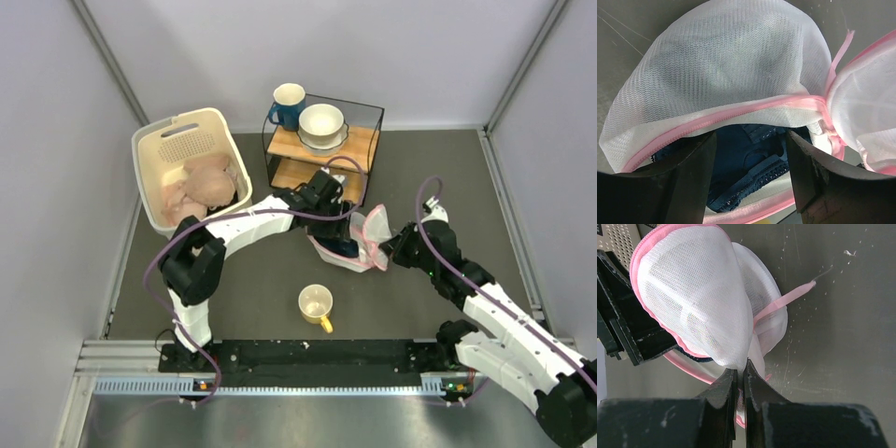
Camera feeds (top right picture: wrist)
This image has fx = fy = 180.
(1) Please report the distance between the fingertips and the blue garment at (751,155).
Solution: 0.7 in
